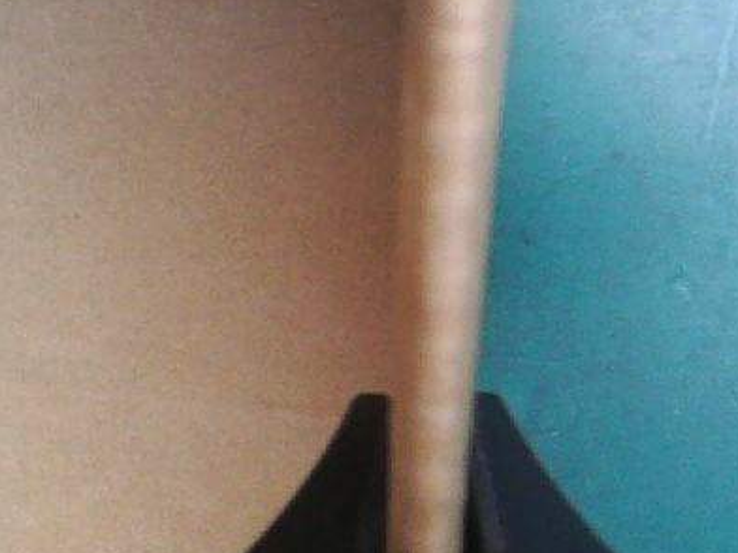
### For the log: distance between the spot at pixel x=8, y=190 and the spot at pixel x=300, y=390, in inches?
2.4 in

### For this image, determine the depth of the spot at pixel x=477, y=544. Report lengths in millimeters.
Approximately 89 mm.

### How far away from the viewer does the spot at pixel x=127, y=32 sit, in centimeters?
15.3 cm from the camera.

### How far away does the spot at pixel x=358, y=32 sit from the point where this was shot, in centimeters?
It's 15.0 cm away.

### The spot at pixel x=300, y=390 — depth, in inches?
Roughly 6.8 in from the viewpoint.

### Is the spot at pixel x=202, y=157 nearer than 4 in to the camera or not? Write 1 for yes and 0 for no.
0

